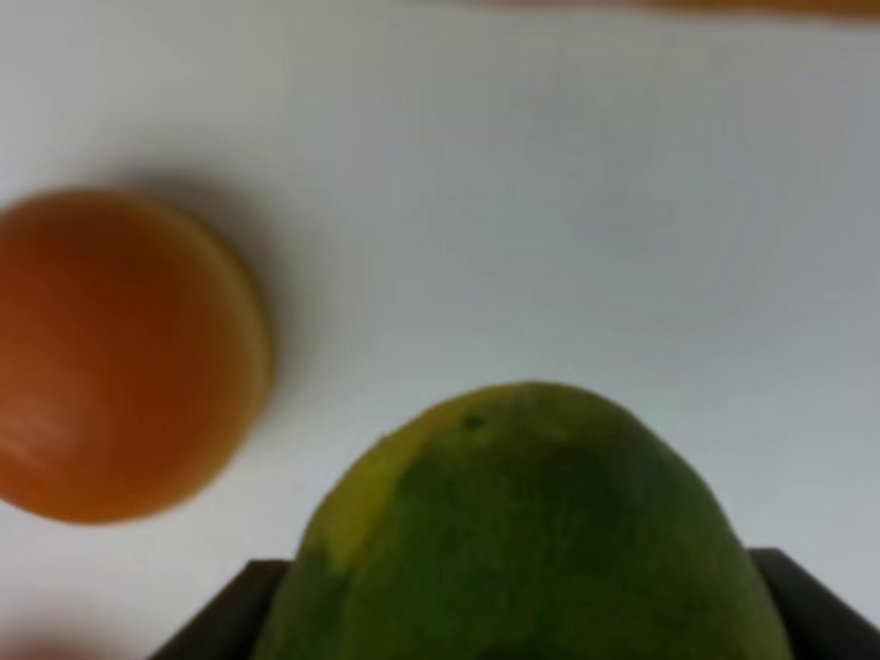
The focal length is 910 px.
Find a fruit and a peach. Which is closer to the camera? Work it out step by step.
Fruit: at (522, 577), depth ≈ 8.2 cm
Peach: at (122, 357), depth ≈ 16.6 cm
Compare the depths: 8.2 < 16.6
Closer: fruit
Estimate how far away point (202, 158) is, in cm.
20.3
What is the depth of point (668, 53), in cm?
19.0
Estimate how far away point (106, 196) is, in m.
0.181
